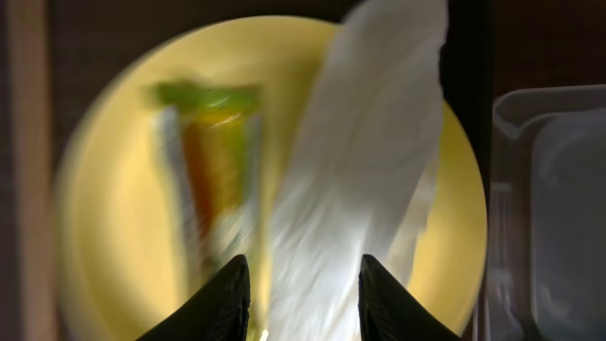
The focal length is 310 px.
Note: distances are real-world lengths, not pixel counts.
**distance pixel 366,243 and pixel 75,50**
17.0cm

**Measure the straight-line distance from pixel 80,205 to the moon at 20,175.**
No moon in view

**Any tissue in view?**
Yes

